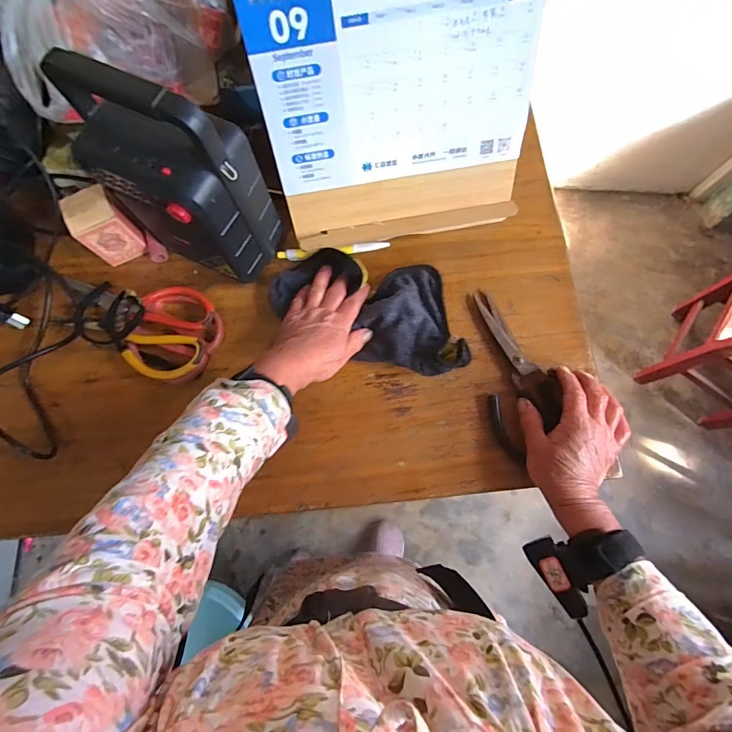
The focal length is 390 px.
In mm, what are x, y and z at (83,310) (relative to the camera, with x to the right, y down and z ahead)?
(-333, -65, 453)

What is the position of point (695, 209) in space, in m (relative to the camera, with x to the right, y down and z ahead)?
(1.185, -0.564, 1.384)

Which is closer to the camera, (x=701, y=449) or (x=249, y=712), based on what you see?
(x=249, y=712)

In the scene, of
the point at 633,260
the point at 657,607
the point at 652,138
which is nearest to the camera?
the point at 657,607

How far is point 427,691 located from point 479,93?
470 mm

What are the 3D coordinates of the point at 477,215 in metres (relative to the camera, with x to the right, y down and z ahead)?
(0.135, -0.182, 0.466)

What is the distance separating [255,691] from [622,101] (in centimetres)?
159.2

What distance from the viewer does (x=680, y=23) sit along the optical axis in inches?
39.87

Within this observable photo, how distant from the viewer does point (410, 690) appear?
0.192 m

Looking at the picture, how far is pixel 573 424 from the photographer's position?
37.1cm

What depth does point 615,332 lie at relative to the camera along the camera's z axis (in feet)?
4.212

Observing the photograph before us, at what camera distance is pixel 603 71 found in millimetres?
1145

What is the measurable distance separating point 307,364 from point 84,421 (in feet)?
0.928

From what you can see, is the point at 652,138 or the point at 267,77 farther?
the point at 652,138

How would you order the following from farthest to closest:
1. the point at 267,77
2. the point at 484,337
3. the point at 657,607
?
the point at 484,337 → the point at 267,77 → the point at 657,607

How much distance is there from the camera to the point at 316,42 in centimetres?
33.5

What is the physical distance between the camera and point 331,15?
323mm

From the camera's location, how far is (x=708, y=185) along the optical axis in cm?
130.2

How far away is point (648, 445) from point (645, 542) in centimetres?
29.0

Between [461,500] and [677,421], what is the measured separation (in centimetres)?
73.4

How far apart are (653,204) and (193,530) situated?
1.765 metres

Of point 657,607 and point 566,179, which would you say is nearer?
point 657,607

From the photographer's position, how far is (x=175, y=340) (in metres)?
0.440
